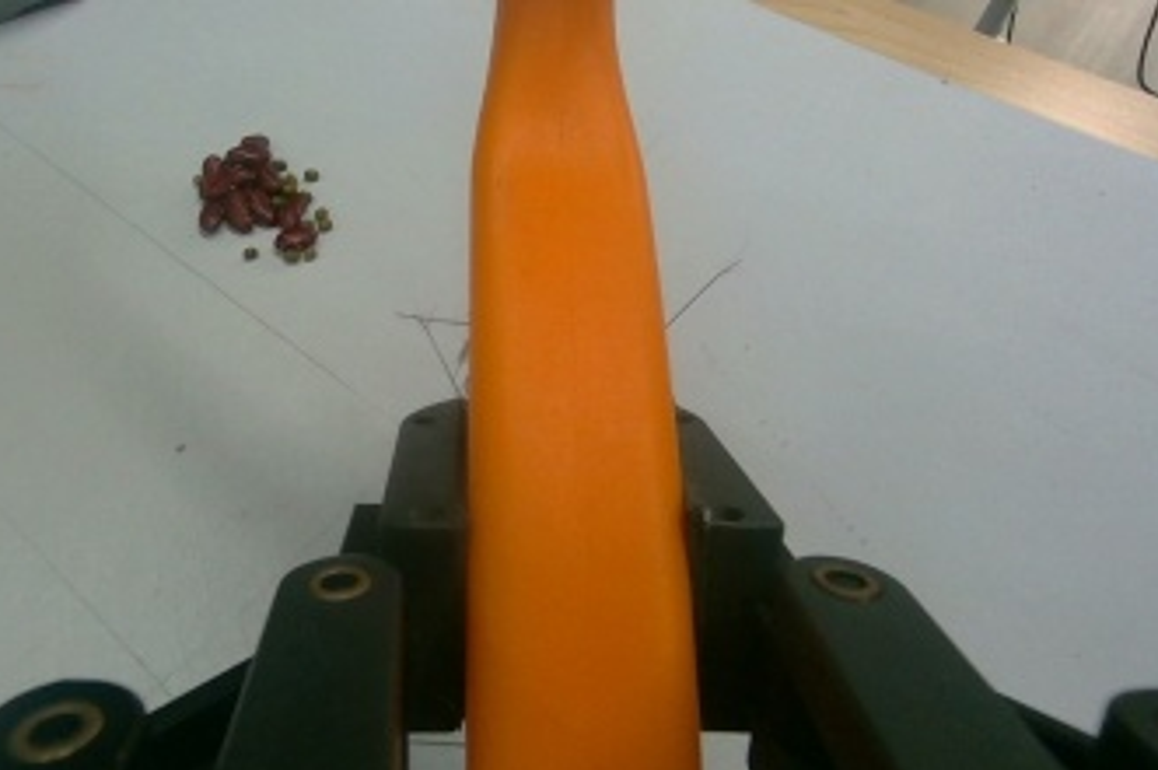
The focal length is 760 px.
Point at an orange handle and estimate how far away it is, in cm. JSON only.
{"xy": [585, 726], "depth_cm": 7.0}
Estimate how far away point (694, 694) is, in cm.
7.3
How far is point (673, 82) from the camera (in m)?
0.333
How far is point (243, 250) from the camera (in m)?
0.264
